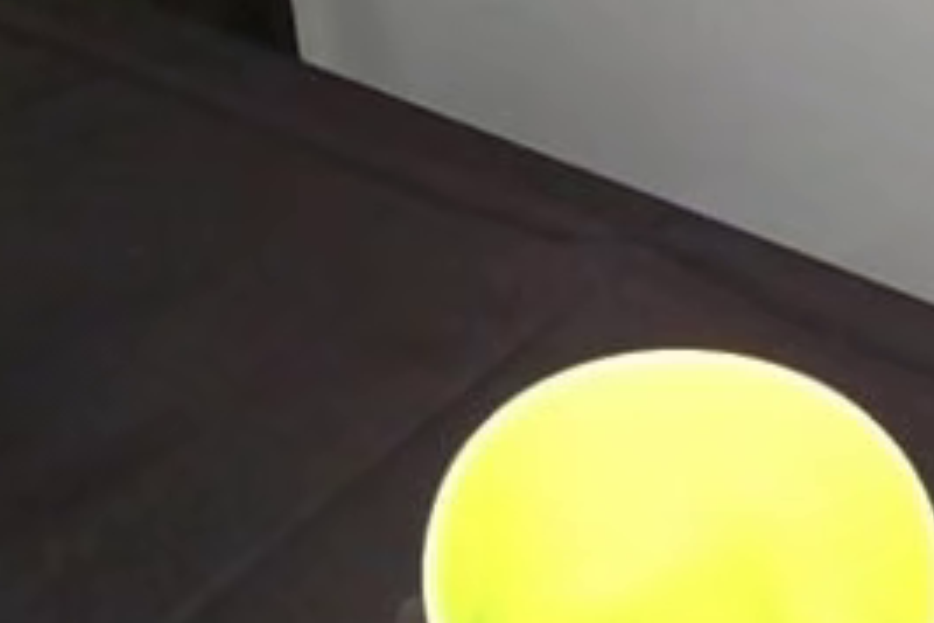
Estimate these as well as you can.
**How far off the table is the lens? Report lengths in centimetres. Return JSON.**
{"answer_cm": 28.1}

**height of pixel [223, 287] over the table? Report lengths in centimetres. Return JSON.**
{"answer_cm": 0.0}

